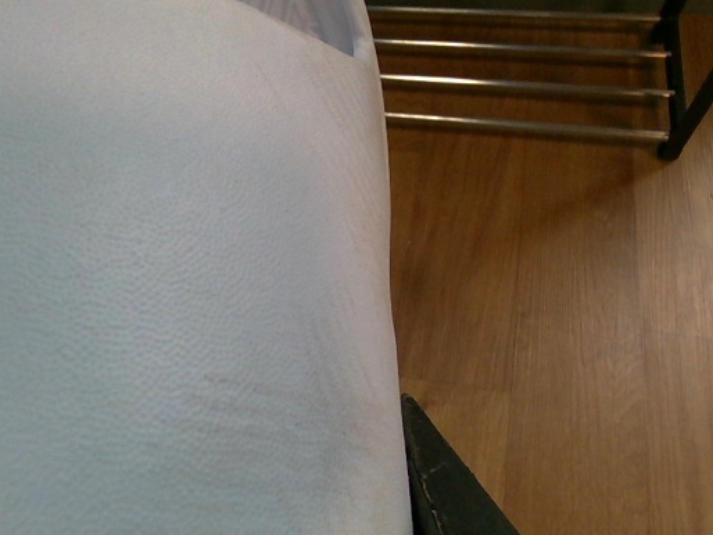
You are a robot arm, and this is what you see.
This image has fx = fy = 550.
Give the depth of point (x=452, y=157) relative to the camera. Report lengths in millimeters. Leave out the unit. 588
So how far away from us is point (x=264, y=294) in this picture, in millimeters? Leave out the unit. 65
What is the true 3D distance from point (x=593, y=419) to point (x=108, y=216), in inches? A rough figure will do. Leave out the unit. 18
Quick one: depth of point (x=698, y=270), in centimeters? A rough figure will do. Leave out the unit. 50
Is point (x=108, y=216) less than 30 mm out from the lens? No.
